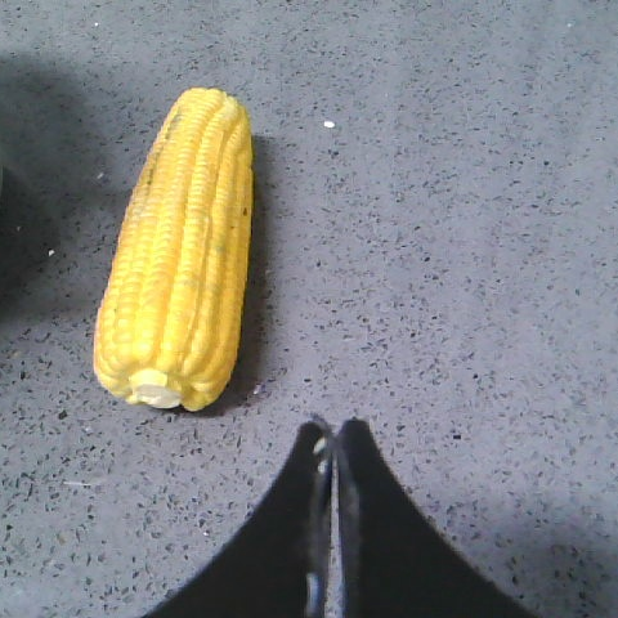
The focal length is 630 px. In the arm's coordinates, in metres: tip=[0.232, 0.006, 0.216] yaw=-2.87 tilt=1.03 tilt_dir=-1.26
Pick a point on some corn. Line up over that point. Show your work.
Corn: pixel (166, 337)
Spot straight below the gripper: (360, 604)
Offset right in the image: about -0.059 m
Offset up in the image: about 0.071 m
Image right, in the arm's axes = (cos(yaw), sin(yaw)) = (cos(-2.87), sin(-2.87)) = (-0.963, -0.268)
Image up, in the arm's axes = (-sin(yaw), cos(yaw)) = (0.268, -0.963)
Move = offset right * image right + offset up * image up = -0.059 * (-0.963, -0.268) + 0.071 * (0.268, -0.963) = (0.076, -0.053) m
Target = tip + move = (0.232, 0.006) + (0.076, -0.053) = (0.308, -0.047) m
Length of the move = sqrt(0.076^2 + (-0.053)^2) = 0.093 m
Lined up already (within 0.02 m)? 0.093 >= 0.02, so no
